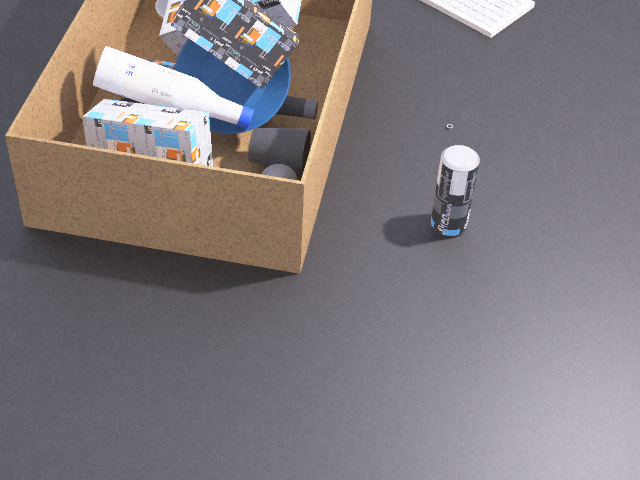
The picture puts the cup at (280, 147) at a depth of 1.66 m.
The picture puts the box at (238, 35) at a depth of 1.64 m.
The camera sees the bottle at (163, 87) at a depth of 1.63 m.
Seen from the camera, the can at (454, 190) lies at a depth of 1.57 m.
